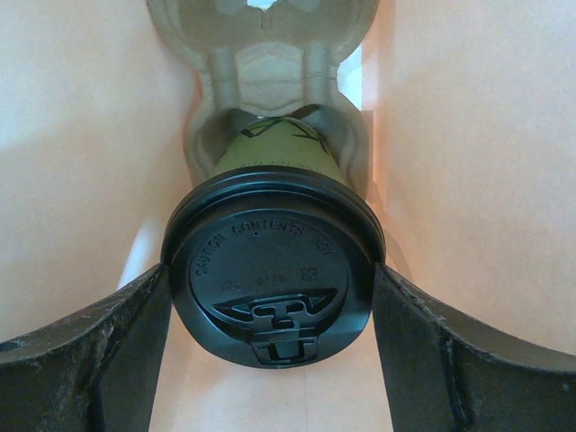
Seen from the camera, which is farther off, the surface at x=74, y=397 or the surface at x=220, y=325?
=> surface at x=220, y=325
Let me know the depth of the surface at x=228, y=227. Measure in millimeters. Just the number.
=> 130
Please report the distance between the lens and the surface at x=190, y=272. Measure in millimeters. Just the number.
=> 139
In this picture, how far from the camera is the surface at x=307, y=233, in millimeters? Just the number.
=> 131
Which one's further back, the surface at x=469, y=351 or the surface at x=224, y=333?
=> surface at x=224, y=333
